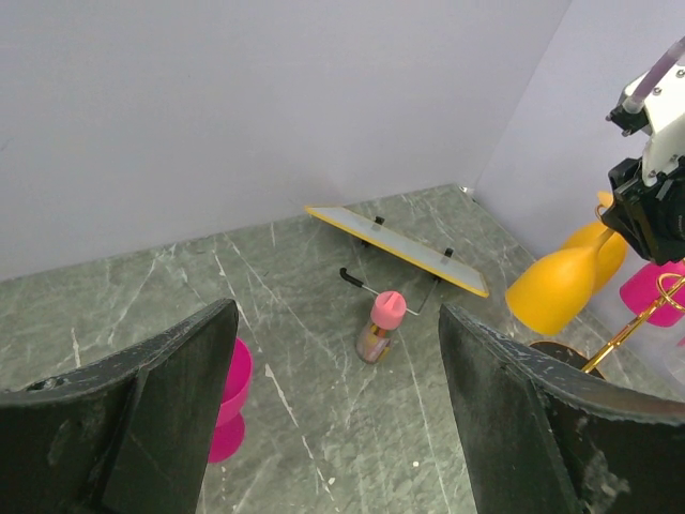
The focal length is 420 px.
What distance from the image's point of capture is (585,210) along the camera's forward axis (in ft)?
2.62

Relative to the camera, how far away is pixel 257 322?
2.071 feet

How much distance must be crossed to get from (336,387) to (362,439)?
0.257 feet

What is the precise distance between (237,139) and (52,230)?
0.949ft

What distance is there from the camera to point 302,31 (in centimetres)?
55.3

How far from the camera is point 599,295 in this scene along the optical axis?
0.81 m

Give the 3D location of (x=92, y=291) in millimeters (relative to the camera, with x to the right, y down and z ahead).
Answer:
(-366, 47, 611)

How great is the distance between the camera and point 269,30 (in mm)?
531

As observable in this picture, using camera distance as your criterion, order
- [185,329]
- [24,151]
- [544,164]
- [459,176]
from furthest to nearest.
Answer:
[459,176], [544,164], [24,151], [185,329]

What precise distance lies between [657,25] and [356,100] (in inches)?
18.65

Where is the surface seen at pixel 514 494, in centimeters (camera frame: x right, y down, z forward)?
(3.9, 5.2, 9.3)

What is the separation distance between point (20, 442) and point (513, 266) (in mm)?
873

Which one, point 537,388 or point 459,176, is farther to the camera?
point 459,176

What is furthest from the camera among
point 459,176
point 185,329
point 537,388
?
point 459,176

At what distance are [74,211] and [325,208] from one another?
0.37 metres

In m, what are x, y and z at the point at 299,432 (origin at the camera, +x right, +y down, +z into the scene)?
(-0.054, 0.219, 0.531)

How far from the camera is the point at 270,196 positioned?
0.74 metres

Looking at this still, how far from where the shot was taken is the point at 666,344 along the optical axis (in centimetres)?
72.5

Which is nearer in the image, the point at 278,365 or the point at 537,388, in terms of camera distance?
the point at 537,388

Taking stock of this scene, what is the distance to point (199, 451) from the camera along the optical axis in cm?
11.5

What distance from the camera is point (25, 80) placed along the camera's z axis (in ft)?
1.46

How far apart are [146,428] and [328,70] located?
2.024 feet

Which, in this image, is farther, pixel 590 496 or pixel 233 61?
pixel 233 61
